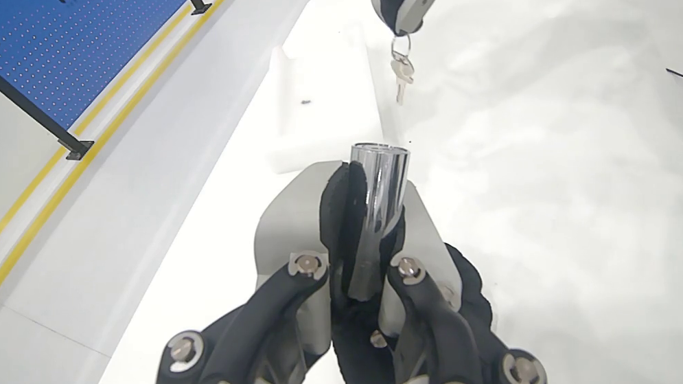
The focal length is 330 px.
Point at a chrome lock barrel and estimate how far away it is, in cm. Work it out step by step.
Pixel: (381, 192)
Endpoints: (377, 290), (380, 143)
Span in the image = sqrt((380 - 377)^2 + (290 - 143)^2) = 147 px
Real span ≈ 4.9 cm
Depth = focal length * real span / span in the image = 330 * 4.9 / 147 = 11.0 cm
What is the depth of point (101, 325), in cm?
113.9
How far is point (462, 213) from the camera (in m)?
0.354
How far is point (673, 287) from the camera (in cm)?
26.2
